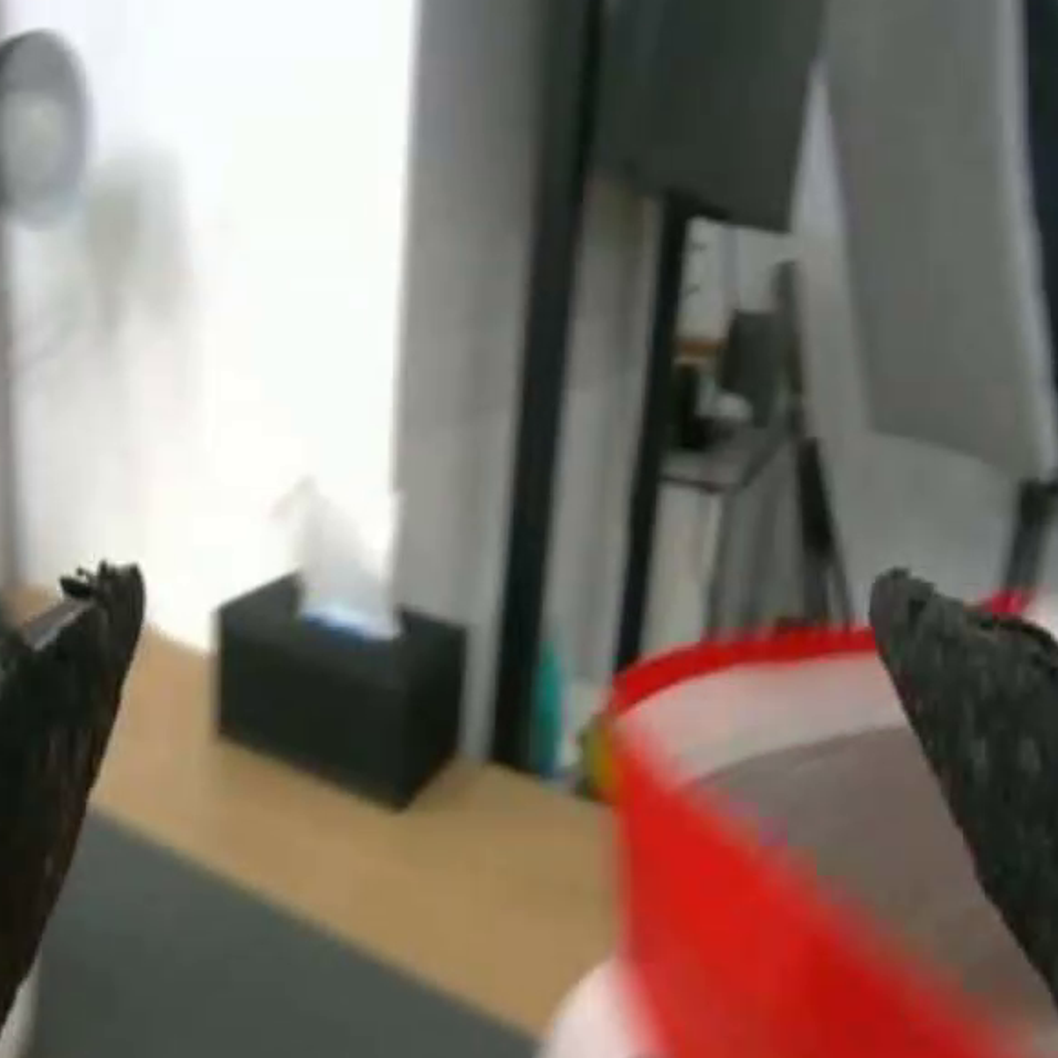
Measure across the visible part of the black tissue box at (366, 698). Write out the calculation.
Actual span: about 21.8 cm
Edges: (217, 654), (459, 726)
Apparent span = sqrt((459 - 217)^2 + (726 - 654)^2) = 252 px
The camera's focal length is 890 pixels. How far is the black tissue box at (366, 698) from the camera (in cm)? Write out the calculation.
Distance = focal length * actual span / apparent span = 890 * 21.8 / 252 = 77.0 cm
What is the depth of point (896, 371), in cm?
165.7
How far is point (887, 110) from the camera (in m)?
1.454
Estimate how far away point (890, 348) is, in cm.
164.9
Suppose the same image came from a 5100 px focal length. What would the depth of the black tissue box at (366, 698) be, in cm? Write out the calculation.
Distance = focal length * actual span / apparent span = 5100 * 21.8 / 252 = 441.2 cm
